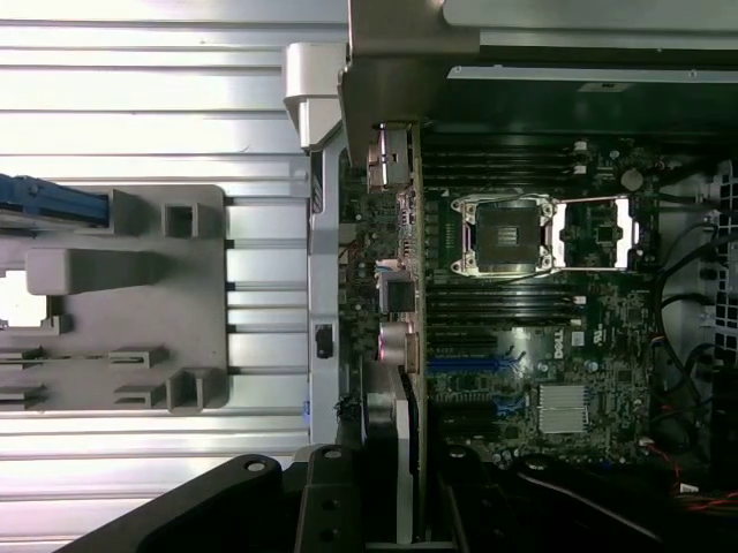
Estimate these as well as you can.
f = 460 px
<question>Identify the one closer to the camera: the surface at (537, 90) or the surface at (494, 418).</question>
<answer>the surface at (537, 90)</answer>
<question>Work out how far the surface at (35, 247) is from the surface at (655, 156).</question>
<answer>around 57.1 cm</answer>
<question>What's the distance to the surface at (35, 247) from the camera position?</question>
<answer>around 40.9 cm</answer>
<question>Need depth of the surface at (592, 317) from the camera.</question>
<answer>around 41.5 cm</answer>
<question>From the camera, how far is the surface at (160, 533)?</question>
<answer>around 7.6 cm</answer>
